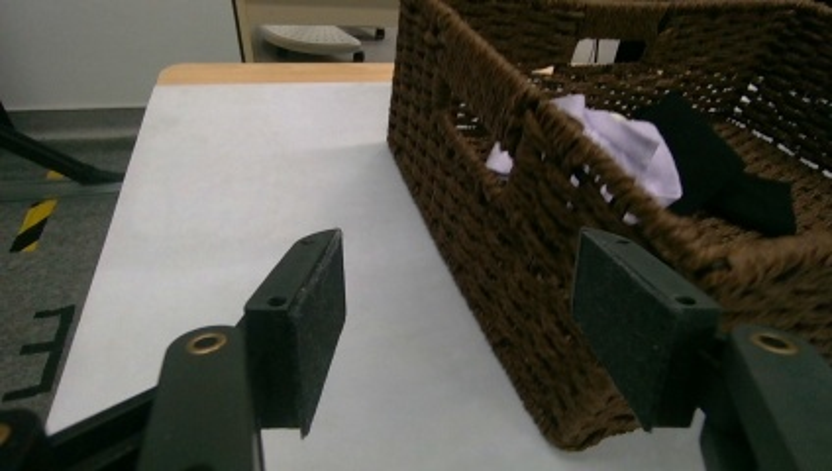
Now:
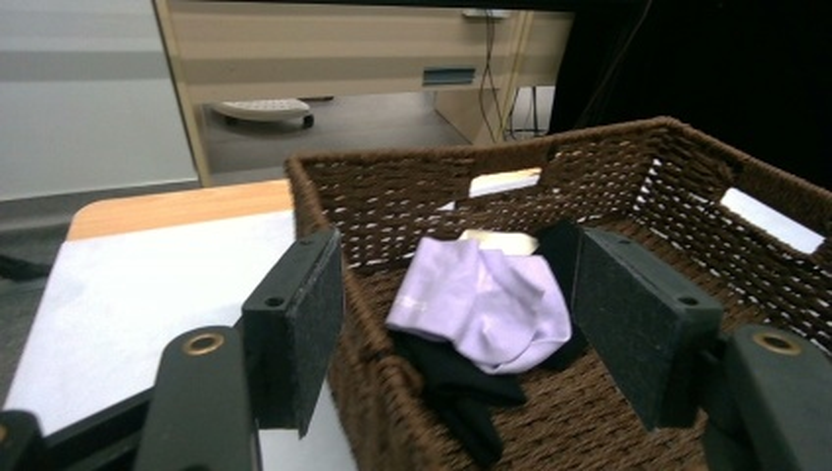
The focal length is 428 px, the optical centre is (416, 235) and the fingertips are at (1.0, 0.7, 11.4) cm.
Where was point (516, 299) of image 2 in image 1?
[624, 154]
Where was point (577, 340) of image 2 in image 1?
[687, 199]
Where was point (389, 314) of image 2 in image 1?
[488, 160]
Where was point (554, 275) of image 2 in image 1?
[663, 140]
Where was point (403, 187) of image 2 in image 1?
[507, 37]
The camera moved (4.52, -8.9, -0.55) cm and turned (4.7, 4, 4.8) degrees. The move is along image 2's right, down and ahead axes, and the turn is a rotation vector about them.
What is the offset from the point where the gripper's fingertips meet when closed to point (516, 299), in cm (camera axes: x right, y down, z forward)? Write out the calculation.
Match in image 1: (624, 154)
Lens distortion: small
With the camera's turn undone = (624, 154) rotated by (-4.7, -4, -4.8) degrees = (580, 177)
Parallax in y = 177 - 299 = -122 px
Pixels from centre = 177 - 235 = -58 px
Depth = (focal length * move down - pixels from centre * move ahead) / parallax = (428 * (-8.9) - (-58) * (-0.55)) / (-122) = (-3809.2 - 31.9) / (-122) = -3841.1 / (-122) = 31.5 cm
Right of the camera = (x - centre x) * depth / focal length = (516 - 416) * 31.5 / 428 = 7.4 cm
Down from the camera = (y - centre y) * depth / focal length = (299 - 235) * 31.5 / 428 = 4.7 cm
Offset = (right, down, depth) - fingertips = (7.4, 4.7, 31.5) - (1.0, 0.7, 11.4) = (6.4, 4.0, 20.1) cm
Between the fingers? no
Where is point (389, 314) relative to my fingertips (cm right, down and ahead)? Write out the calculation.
Match in image 1: (488, 160)
Lens distortion: small
With the camera's turn undone = (488, 160) rotated by (-4.7, -4, -4.8) degrees = (452, 192)
Parallax in y = 192 - 314 = -122 px
Pixels from centre = 192 - 235 = -43 px
Depth = (focal length * move down - pixels from centre * move ahead) / parallax = (428 * (-8.9) - (-43) * (-0.55)) / (-122) = (-3809.2 - 23.65) / (-122) = -3832.85 / (-122) = 31.4 cm
Right of the camera = (x - centre x) * depth / focal length = (389 - 416) * 31.4 / 428 = -2.0 cm
Down from the camera = (y - centre y) * depth / focal length = (314 - 235) * 31.4 / 428 = 5.8 cm
Offset = (right, down, depth) - fingertips = (-2.0, 5.8, 31.4) - (1.0, 0.7, 11.4) = (-3.0, 5.1, 20.0) cm
Between the fingers? no
